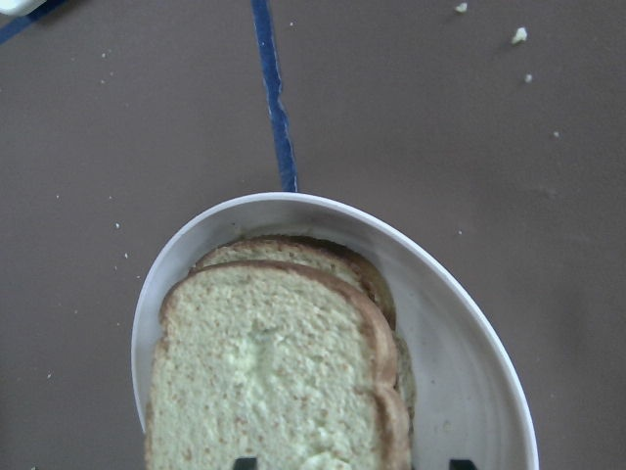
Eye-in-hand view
Q: Tell me which of pixel (x=396, y=249) and pixel (x=67, y=67) sits nearer to the lens.
A: pixel (x=396, y=249)
Q: For pixel (x=477, y=70) and pixel (x=89, y=38), whose distance to the camera is larger?
A: pixel (x=89, y=38)
Q: What's nearer the camera in this picture, pixel (x=48, y=104) or pixel (x=10, y=439)?
A: pixel (x=48, y=104)
Q: Camera-to-pixel (x=196, y=367) range? Report lengths in m. Digits only.
A: 0.188
